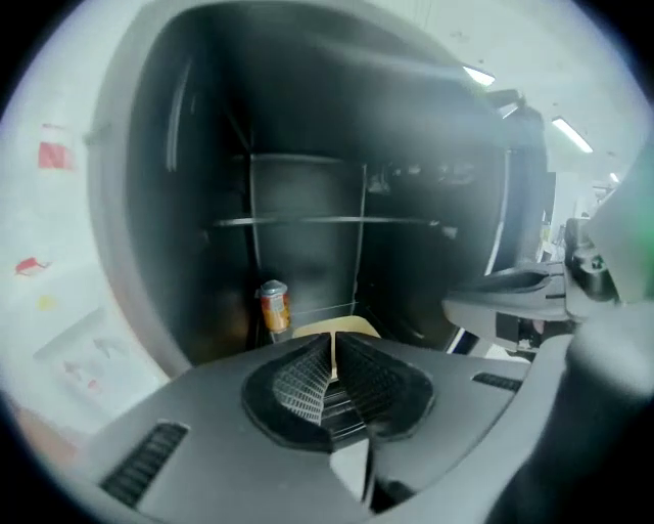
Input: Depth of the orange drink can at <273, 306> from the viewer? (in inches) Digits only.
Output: 12
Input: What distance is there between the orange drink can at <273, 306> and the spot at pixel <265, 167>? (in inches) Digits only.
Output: 12
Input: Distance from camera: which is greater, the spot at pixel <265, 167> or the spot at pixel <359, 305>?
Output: spot at pixel <359, 305>
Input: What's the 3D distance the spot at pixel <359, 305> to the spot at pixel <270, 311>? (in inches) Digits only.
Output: 11
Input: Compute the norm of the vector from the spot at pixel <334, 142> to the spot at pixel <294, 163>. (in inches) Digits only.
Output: 4
